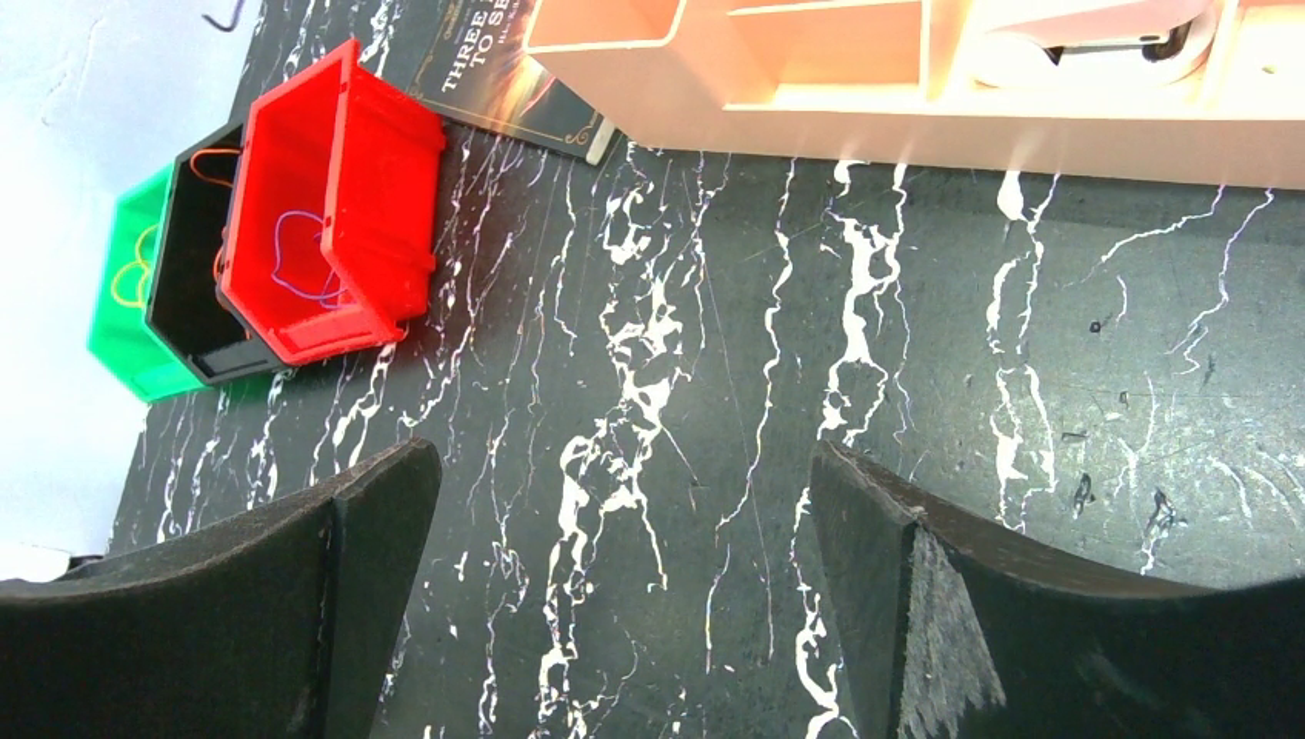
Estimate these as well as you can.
[request] in the image, relative to the red bin located at (356, 199), is the green bin located at (123, 345) left or right?
[reply] left
[request] Can you tell whether the red bin located at (356, 199) is farther from the camera or closer to it than the green bin located at (123, 345)?
[reply] closer
[request] To reach the green bin located at (123, 345), which way would the dark book need to slide across the image, right or left?
[reply] left
[request] If the green bin located at (123, 345) were slid to the dark book, which way would it move in the image, down or up?
[reply] up
[request] As the frame is displayed, does the black bin located at (193, 319) sit down or up from the red bin located at (356, 199)?
[reply] down
[request] With the gripper camera view in mind, would the red bin located at (356, 199) be wider than 76 millimetres? (Y/N)
[reply] Y
